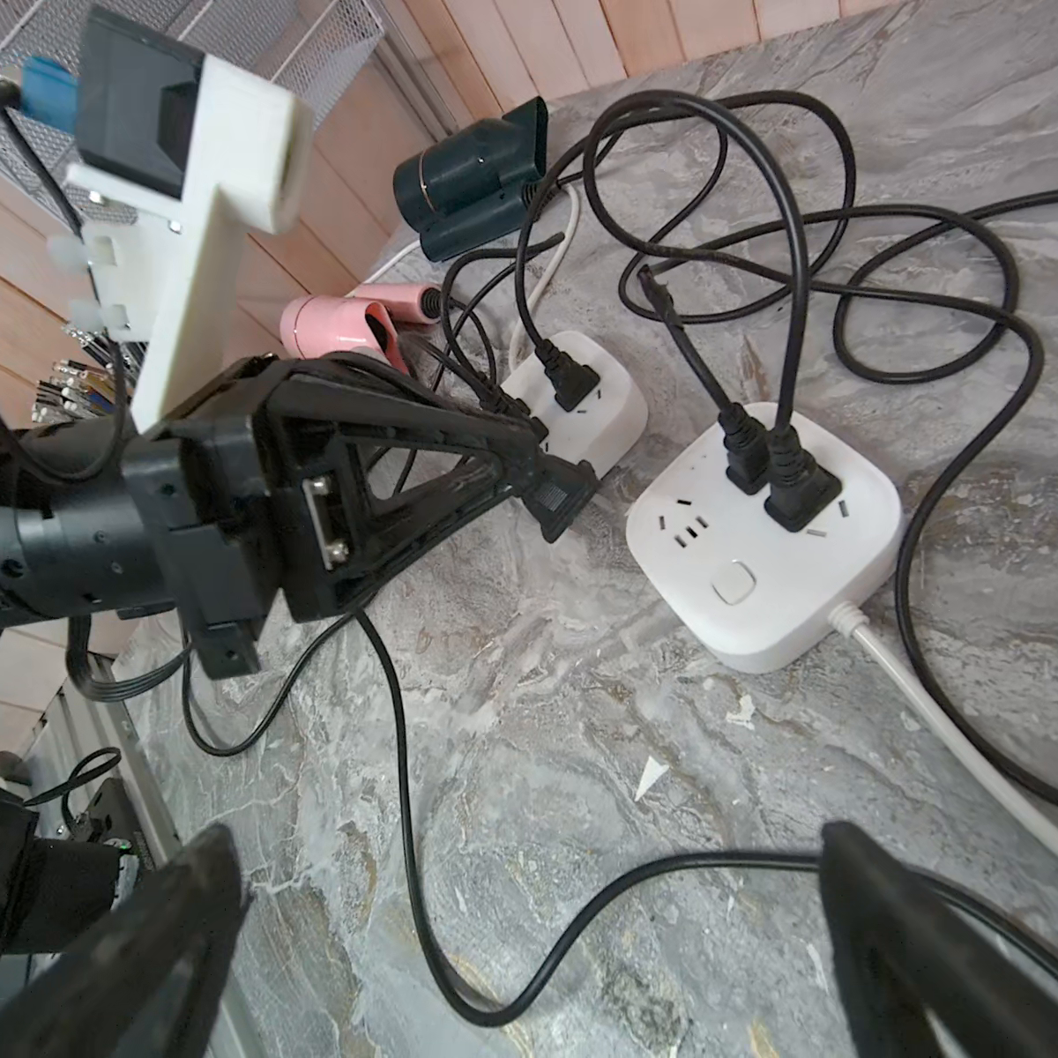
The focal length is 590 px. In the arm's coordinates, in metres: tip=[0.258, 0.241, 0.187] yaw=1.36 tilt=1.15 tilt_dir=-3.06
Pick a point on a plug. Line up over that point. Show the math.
Plug: at (559, 499)
Going straight down, the gripper lands at: (795, 915)
Offset right in the image ≈ -0.029 m
Offset up in the image ≈ 0.116 m
Image right, in the arm's axes = (cos(yaw), sin(yaw)) = (cos(1.36), sin(1.36)) = (0.209, 0.978)
Image up, in the arm's axes = (-sin(yaw), cos(yaw)) = (-0.978, 0.209)
Move = offset right × image right + offset up × image up = -0.029 × (0.209, 0.978) + 0.116 × (-0.978, 0.209) = (-0.120, -0.004) m
Goal = tip + move = (0.258, 0.241) + (-0.120, -0.004) = (0.138, 0.237) m
Length of the move = √((-0.120)² + (-0.004)²) = 0.120 m
Lined up to begin with (within 0.02 m)? 0.120 ≥ 0.02, so no
